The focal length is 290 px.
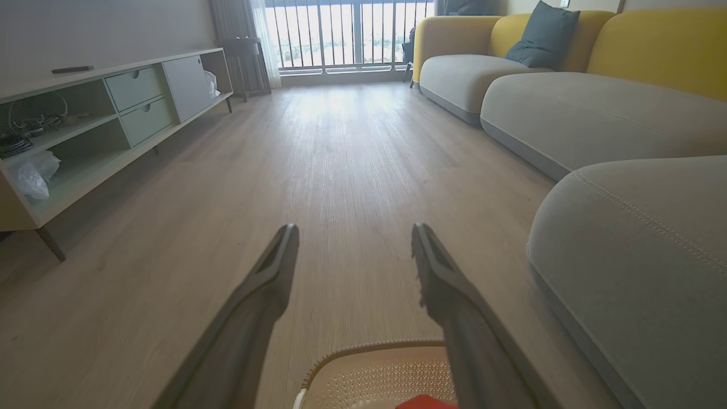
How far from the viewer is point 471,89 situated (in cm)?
165.6

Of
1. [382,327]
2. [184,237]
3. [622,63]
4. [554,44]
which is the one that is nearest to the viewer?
[382,327]

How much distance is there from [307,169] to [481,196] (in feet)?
2.571

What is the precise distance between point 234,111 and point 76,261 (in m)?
1.804

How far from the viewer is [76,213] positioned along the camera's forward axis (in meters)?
1.131

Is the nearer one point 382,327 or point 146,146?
point 382,327

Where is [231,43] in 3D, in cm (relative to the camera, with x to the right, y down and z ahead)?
(-120.3, -147.1, 258.2)

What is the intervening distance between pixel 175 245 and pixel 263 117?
4.968ft

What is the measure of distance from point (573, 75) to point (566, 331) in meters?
1.192

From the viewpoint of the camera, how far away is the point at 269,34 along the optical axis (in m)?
2.999

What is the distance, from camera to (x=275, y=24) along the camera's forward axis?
309.3cm

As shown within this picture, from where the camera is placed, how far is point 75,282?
820mm

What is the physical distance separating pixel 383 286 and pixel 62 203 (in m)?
1.023

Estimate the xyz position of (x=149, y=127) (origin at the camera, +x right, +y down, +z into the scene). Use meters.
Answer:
(-0.987, -0.353, 1.302)

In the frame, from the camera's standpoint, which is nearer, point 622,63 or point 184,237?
point 184,237

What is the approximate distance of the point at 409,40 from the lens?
9.552 ft

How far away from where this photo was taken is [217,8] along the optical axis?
271.3 centimetres

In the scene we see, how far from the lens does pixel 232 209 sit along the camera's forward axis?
111.2 centimetres

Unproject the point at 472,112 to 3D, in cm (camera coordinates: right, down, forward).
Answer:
(64.1, -54.5, 169.5)

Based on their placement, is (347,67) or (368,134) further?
(347,67)

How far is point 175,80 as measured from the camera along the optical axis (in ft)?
4.847

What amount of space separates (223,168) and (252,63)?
6.039 ft

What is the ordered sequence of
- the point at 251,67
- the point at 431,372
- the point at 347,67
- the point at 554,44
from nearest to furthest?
the point at 431,372, the point at 554,44, the point at 251,67, the point at 347,67
